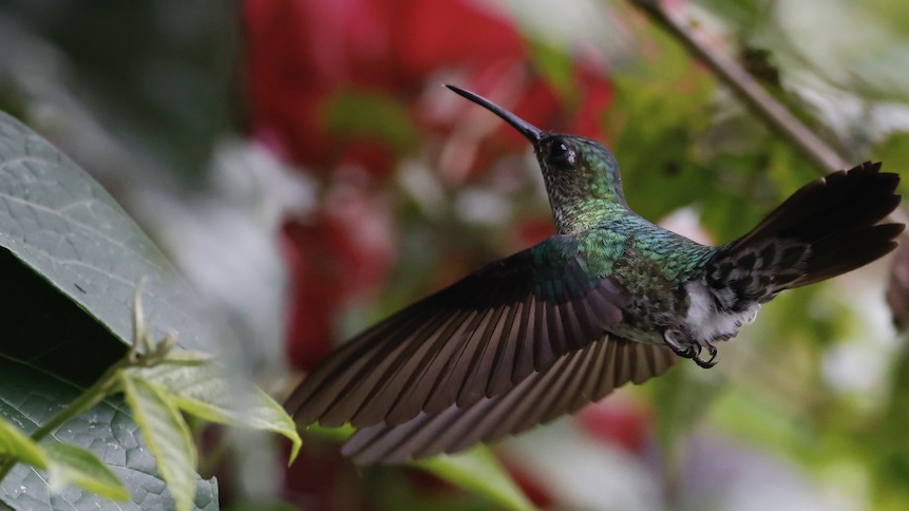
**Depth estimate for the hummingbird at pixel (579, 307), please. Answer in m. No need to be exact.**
Roughly 0.40m.

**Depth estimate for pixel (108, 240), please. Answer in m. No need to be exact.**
Roughly 0.37m.

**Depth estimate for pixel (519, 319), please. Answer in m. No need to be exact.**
Roughly 0.41m.

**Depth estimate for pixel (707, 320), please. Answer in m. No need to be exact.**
Roughly 0.41m.

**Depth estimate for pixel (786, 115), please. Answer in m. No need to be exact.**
Roughly 0.46m.

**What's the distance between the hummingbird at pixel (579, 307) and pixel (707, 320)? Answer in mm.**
Roughly 30mm.

